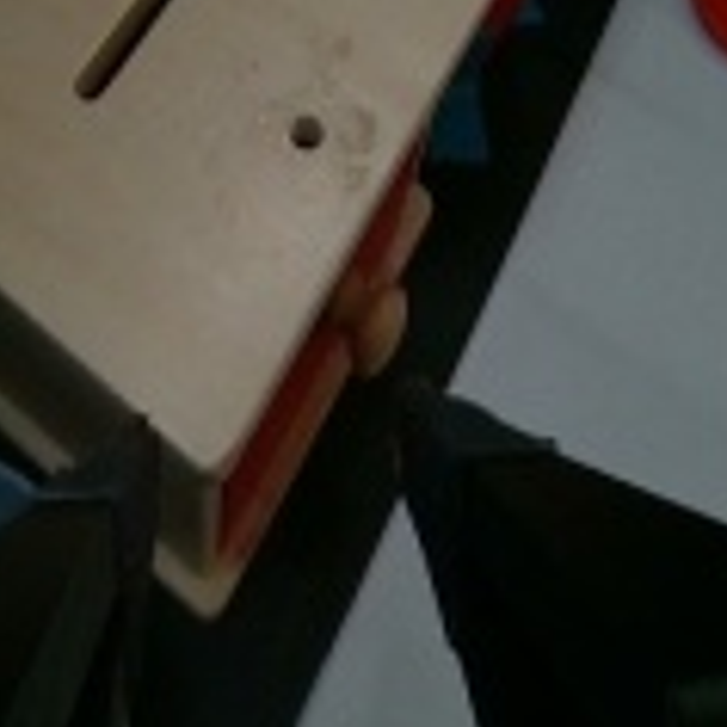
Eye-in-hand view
Please tell me the depth of point [619, 95] as seen from the camera. Round it.
Answer:
45 centimetres or so.
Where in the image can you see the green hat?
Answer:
I can't answer that: there isn't a green hat in the photo.
Is there a wooden box in view?
Answer:
Yes.
Can you tell how far point [483, 64] is from the camera? Round it.
Answer:
Maybe 44 centimetres.
